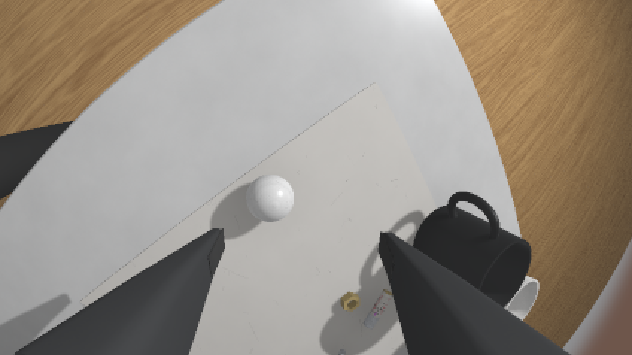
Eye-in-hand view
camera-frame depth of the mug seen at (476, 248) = 26.1 cm
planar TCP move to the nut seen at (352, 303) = 5.6 cm to the right and 17.6 cm down
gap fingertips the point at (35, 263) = 29.2 cm
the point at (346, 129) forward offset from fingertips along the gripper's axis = 16.5 cm
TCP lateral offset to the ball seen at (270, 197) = 2.5 cm to the left
